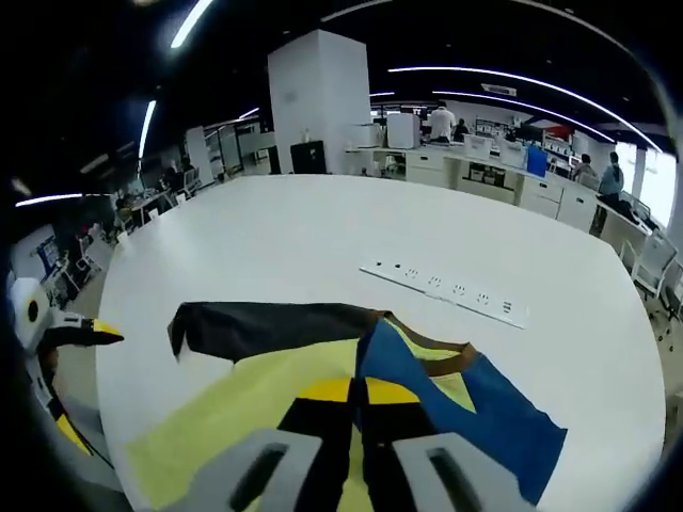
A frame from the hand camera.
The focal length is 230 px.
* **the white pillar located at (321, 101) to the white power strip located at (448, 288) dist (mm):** 2697
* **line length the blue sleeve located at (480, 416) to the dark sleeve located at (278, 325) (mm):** 275
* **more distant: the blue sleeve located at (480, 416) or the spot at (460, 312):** spot at (460, 312)
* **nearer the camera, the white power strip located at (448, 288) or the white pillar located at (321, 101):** white power strip
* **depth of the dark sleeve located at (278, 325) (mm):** 294
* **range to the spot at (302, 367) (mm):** 240
